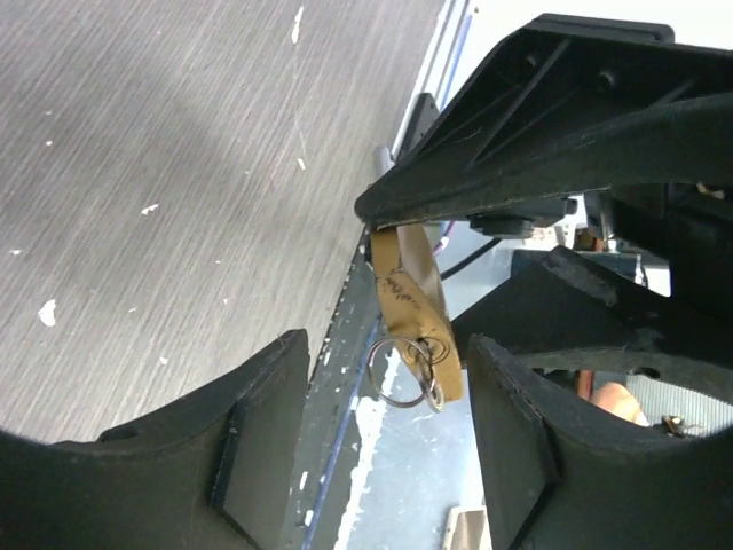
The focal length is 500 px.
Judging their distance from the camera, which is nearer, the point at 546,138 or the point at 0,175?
the point at 546,138

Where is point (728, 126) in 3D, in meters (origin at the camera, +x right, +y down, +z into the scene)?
(0.075, -0.031, 0.097)

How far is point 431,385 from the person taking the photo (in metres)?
0.169

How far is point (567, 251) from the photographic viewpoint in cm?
20.5

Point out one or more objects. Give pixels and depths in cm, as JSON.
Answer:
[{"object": "key", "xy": [430, 355], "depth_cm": 15.9}]

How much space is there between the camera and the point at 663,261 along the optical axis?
0.188 metres

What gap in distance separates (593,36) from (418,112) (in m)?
0.375

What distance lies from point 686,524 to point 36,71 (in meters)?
0.241

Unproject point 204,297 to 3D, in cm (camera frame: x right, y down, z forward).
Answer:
(-8.9, 1.2, 27.7)

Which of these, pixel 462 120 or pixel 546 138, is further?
pixel 462 120

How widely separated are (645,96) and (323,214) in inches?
10.51

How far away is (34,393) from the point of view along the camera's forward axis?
0.204 metres

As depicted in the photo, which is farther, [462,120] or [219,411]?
[462,120]

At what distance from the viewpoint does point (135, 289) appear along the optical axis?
0.240m

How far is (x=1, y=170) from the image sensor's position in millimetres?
189

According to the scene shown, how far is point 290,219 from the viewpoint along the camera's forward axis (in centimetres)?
33.7

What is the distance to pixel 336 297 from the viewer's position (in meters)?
0.394

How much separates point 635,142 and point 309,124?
26.9 cm
